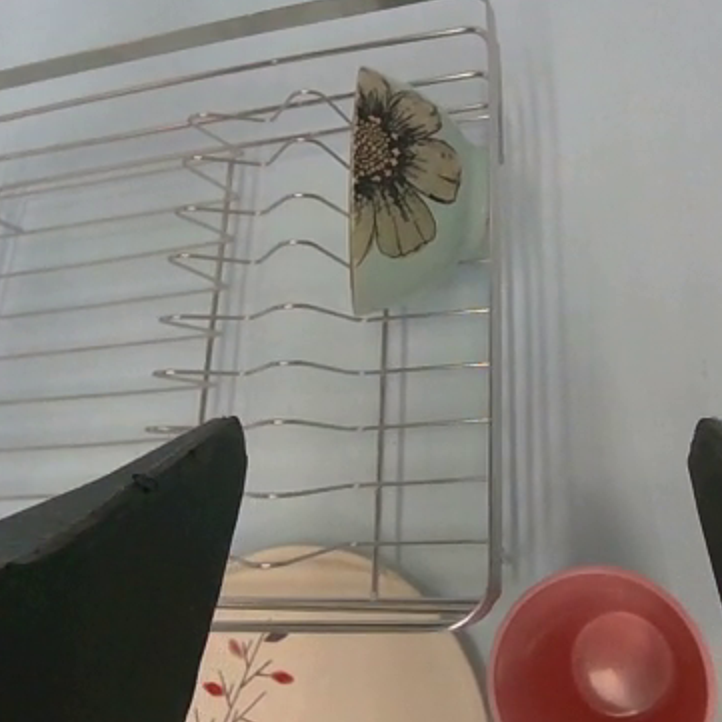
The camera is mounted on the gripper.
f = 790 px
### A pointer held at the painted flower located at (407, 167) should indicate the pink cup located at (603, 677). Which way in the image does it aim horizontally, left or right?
Right

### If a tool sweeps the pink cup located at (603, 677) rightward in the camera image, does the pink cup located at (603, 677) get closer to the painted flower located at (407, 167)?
No

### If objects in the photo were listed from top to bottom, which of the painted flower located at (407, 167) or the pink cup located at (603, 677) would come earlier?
The painted flower

